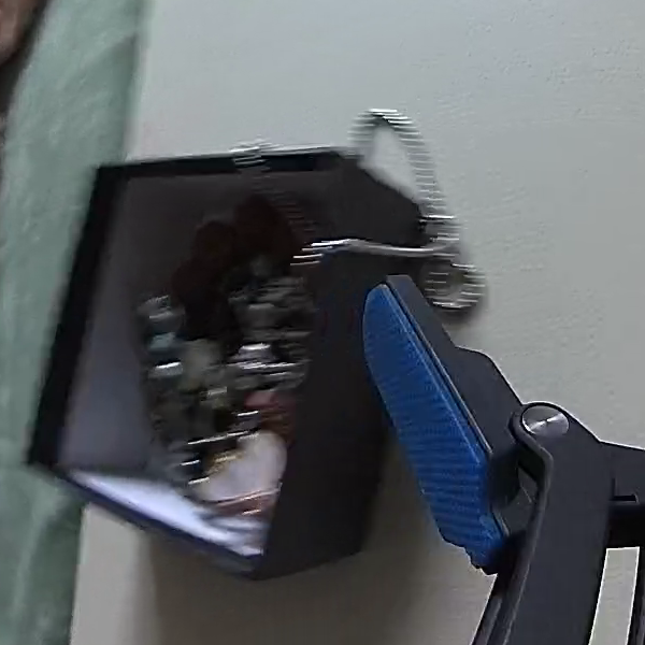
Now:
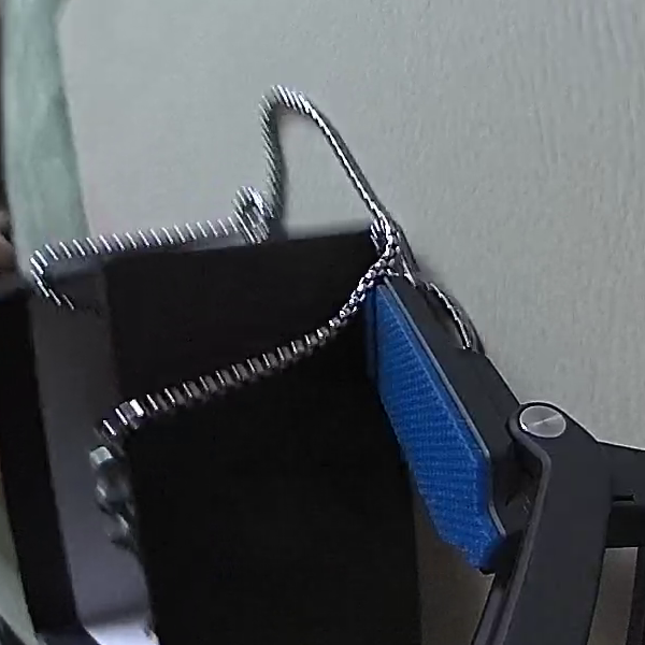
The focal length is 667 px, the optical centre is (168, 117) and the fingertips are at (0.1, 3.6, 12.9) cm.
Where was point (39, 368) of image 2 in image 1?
[108, 242]
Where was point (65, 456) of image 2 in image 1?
[108, 315]
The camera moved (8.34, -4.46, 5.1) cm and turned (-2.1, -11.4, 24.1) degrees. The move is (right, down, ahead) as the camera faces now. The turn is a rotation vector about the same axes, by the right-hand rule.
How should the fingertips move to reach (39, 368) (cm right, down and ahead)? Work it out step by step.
Match in image 1: (108, 242)
Lens distortion: significant, but it mostly cancels in the depth
Corrected for the turn = (108, 242) rotated by (2.1, 11.4, -24.1) degrees = (289, 204)
Parallax in x = 289 - 39 = 250 px
Pixels from centre = 289 - 168 = 121 px
Depth = (focal length * move right - pixels from centre * move ahead) / parallax = (667 * 8.34 - 121 * 5.1) / 250 = (5562.78 - 617.1) / 250 = 4945.68 / 250 = 19.8 cm
Right of the camera ≈ -4.1 cm
Down from the camera ≈ 7.9 cm
Offset = (right, down, depth) - fingertips = (-4.1, 7.9, 19.8) - (0.1, 3.6, 12.9) = (-4.2, 4.3, 6.9) cm
Is that point where the fingertips would close? no
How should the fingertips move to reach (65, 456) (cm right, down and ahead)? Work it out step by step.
Match in image 1: (108, 315)
Lens distortion: significant, but it mostly cancels in the depth
Corrected for the turn = (108, 315) rotated by (2.1, 11.4, -24.1) degrees = (319, 271)
Parallax in x = 319 - 65 = 254 px
Pixels from centre = 319 - 168 = 151 px
Depth = (focal length * move right - pixels from centre * move ahead) / parallax = (667 * 8.34 - 151 * 5.1) / 254 = (5562.78 - 770.1) / 254 = 4792.68 / 254 = 18.9 cm
Right of the camera ≈ -3.3 cm
Down from the camera ≈ 10.7 cm
Offset = (right, down, depth) - fingertips = (-3.3, 10.7, 18.9) - (0.1, 3.6, 12.9) = (-3.4, 7.1, 6.0) cm
Is that point where the fingertips would close? no
